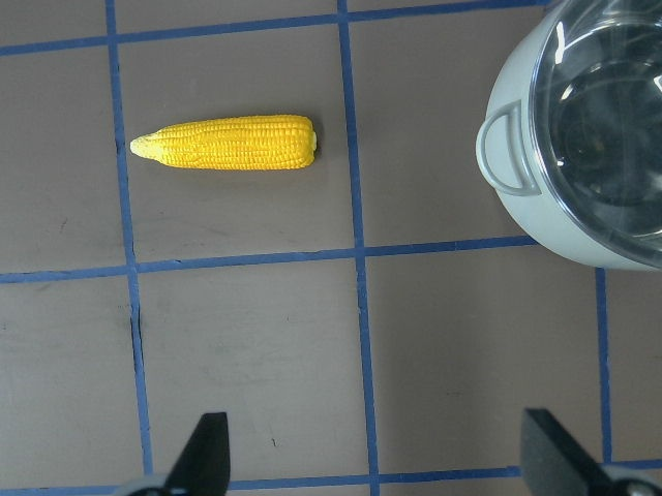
Q1. To have my jaws aim straight at the lid at (x=596, y=87), which way in my camera view: up or down?
A1. up

Q2. If the end effector travels 60cm straight along where it's pointed, does it stop short of the lid at (x=596, y=87)? (Y/N)
A2. N

Q3. Horizontal alignment with the lid at (x=596, y=87) requires moving which way, left or right?
A3. right

